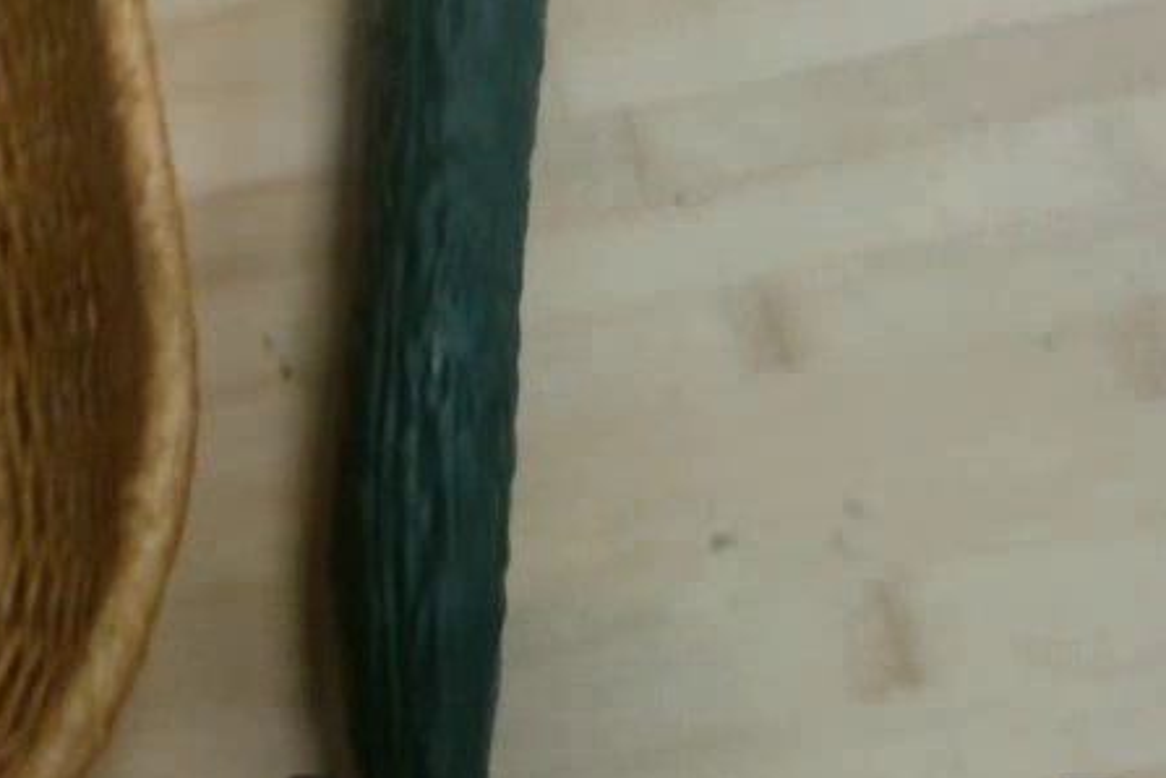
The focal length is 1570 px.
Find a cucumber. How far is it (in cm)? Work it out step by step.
Pixel: (457, 45)
Edges: (345, 441), (514, 451)
Apparent size = √((514 − 345)² + (451 − 441)²) = 169 px
Physical size ≈ 3.3 cm
Distance from the camera = focal length × physical size ÷ apparent size = 1570 × 3.3 ÷ 169 = 30.7 cm
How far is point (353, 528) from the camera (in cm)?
29.6
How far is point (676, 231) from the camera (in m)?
0.351
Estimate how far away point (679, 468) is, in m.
0.329
